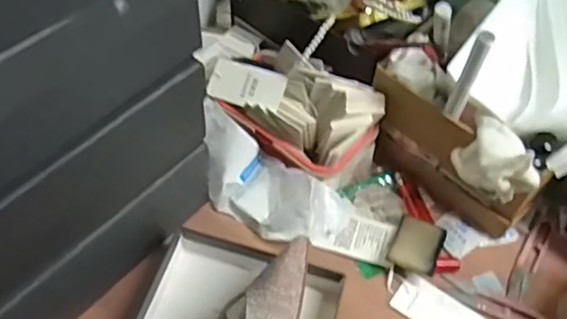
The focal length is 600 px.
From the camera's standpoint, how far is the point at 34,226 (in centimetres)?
42.6

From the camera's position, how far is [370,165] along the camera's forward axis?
24.56 inches

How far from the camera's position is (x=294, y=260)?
0.496 m

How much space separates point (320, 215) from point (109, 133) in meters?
0.227

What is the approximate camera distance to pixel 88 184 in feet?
1.468

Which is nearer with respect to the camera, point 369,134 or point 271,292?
point 271,292

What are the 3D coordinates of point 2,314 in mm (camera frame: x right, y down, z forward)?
(-208, 115, 444)

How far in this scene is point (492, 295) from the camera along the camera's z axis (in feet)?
1.829

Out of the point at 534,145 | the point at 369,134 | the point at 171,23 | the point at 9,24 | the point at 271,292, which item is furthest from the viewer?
the point at 369,134

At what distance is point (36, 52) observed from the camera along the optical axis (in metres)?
0.347

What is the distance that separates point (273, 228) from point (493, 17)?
0.919 feet

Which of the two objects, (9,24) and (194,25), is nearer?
(9,24)

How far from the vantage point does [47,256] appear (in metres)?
0.455

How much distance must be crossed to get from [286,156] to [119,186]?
0.581 ft

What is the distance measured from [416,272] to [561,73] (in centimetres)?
21.4

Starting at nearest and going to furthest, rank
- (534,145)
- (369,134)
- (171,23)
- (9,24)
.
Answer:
(9,24) → (171,23) → (534,145) → (369,134)

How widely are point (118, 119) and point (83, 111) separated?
0.120 ft

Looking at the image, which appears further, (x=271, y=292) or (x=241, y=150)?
(x=241, y=150)

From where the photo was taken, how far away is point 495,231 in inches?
23.09

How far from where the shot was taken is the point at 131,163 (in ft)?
1.549

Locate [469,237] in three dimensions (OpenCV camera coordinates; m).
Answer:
(0.183, 0.077, 0.589)

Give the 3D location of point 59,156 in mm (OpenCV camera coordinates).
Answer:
(-152, -2, 406)

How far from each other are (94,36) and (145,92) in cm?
7.4
